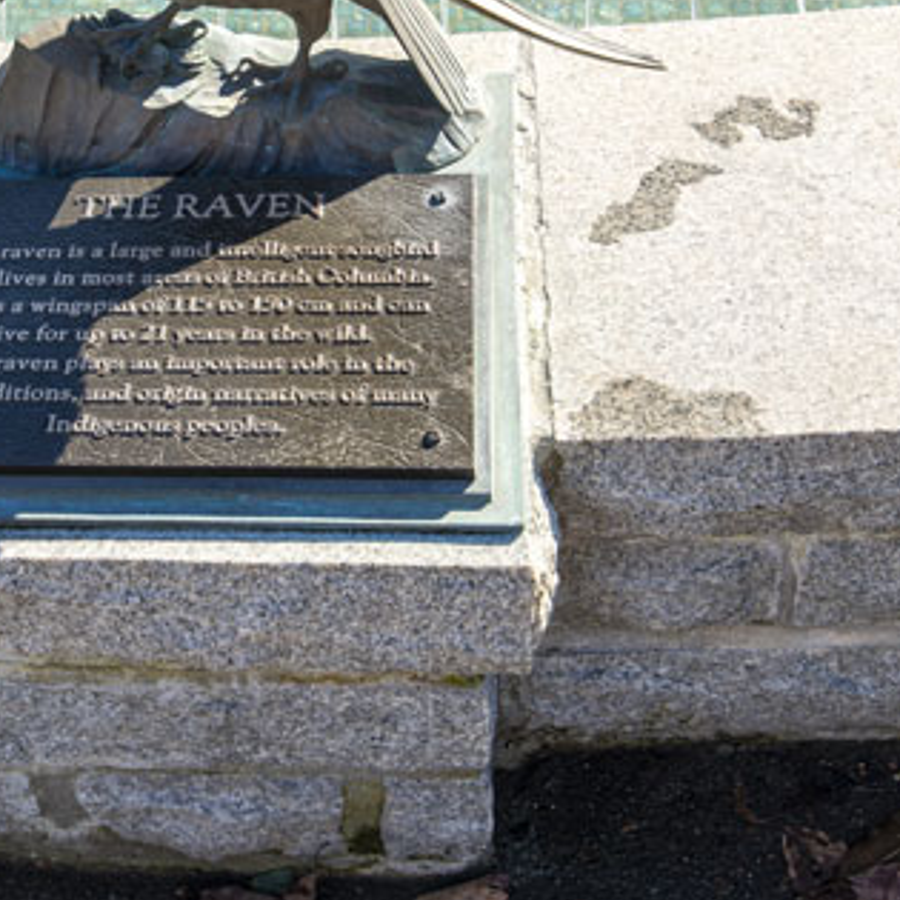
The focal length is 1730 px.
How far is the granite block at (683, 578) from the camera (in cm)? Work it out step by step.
Opposite edges: (561, 583), (782, 583)
Real size ~ 31.4 cm
Apparent size = 782 - 561 = 221 px
Depth = focal length * real size / apparent size = 1730 * 31.4 / 221 = 245.8 cm
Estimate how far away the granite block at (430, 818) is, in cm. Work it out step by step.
Opposite edges: (380, 825), (495, 825)
Real size ~ 16.8 cm
Apparent size = 495 - 380 = 115 px
Depth = focal length * real size / apparent size = 1730 * 16.8 / 115 = 252.7 cm
